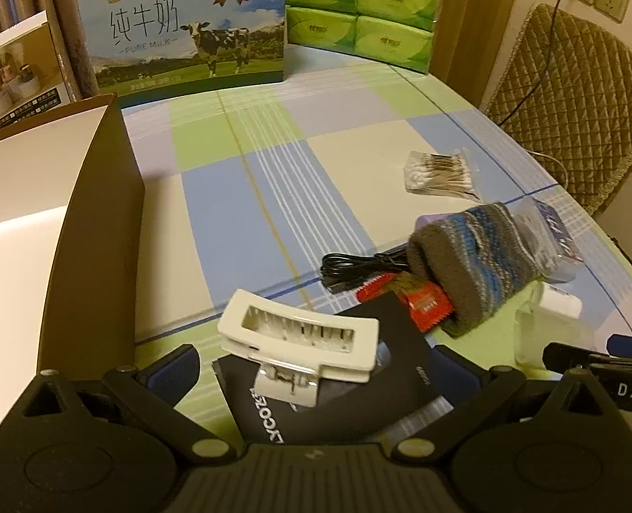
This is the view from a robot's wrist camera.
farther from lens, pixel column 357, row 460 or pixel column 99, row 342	Pixel column 99, row 342
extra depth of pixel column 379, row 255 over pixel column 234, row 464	0.225 meters
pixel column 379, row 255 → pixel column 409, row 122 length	0.233 meters
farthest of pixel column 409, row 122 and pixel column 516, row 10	Pixel column 516, row 10
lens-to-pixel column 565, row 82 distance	0.590 meters
